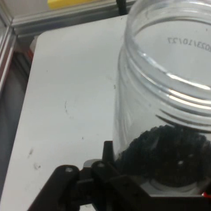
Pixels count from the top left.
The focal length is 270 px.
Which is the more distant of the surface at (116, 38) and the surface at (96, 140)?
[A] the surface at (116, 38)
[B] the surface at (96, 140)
A
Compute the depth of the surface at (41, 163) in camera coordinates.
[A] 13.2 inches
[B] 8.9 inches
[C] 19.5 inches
C
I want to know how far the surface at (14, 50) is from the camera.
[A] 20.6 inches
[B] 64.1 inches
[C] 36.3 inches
C
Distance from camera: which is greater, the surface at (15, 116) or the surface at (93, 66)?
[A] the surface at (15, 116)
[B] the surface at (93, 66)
A
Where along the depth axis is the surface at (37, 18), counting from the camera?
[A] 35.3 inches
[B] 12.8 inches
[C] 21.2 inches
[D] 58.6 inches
A
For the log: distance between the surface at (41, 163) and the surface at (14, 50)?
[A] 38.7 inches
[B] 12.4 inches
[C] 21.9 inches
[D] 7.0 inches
C
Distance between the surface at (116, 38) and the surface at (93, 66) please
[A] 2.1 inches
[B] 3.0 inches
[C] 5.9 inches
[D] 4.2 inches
D
